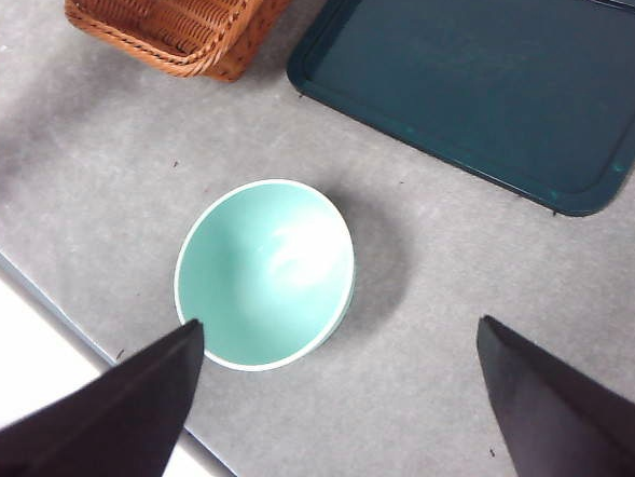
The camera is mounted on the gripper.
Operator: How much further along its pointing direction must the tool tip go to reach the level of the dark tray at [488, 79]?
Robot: Around 10.3 inches to go.
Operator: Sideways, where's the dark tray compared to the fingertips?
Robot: Roughly 4.2 inches to the right.
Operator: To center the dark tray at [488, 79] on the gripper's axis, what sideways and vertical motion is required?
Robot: It's 4.2 inches to the right and 1.5 inches up.
